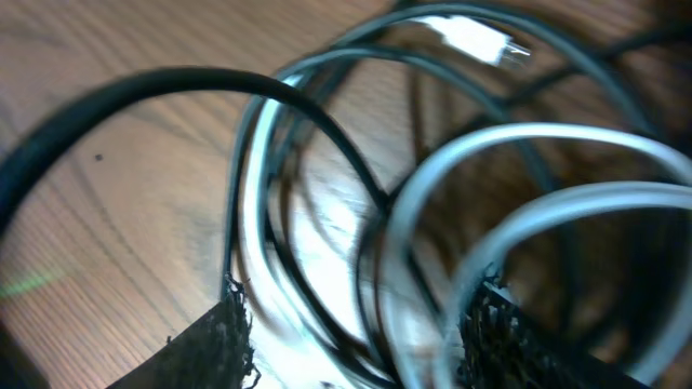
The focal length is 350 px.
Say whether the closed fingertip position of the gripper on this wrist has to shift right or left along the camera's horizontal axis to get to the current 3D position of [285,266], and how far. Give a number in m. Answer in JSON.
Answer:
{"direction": "left", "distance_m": 0.024}

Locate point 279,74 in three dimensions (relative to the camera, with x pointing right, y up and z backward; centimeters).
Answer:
(-2.6, 4.8, -14.1)

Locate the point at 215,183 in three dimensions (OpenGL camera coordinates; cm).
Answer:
(-5.7, 0.4, -15.7)

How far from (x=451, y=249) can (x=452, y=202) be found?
16mm

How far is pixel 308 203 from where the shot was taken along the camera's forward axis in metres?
0.141

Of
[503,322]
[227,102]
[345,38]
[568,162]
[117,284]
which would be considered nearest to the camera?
[503,322]

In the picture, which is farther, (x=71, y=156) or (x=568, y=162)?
(x=71, y=156)

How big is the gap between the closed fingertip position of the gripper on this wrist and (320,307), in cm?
5.0

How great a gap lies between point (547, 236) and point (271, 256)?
10.4cm

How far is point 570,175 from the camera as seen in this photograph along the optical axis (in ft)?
0.356

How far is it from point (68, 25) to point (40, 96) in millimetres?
45

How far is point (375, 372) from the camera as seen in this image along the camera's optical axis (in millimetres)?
136

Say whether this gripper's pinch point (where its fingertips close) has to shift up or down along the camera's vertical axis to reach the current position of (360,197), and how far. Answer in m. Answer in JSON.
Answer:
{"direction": "up", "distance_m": 0.033}

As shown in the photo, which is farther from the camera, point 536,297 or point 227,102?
point 227,102

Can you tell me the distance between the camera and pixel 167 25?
0.160 metres

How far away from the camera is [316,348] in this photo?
145mm

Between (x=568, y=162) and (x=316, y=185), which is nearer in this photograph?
(x=568, y=162)

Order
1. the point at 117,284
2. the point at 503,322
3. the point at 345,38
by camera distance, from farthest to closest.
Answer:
the point at 117,284
the point at 345,38
the point at 503,322

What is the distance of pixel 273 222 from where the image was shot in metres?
0.148

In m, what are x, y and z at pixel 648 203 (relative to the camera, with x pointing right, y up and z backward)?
(0.086, -0.003, -0.098)

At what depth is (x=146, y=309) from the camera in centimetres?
17.9

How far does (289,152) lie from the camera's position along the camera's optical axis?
142mm

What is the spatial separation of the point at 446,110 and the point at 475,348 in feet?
0.253

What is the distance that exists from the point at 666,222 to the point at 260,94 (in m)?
0.142

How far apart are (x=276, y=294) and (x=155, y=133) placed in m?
0.096

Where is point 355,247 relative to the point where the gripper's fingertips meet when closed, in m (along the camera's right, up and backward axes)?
(0.005, 0.014, -0.041)

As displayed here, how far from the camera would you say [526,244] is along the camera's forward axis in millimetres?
114
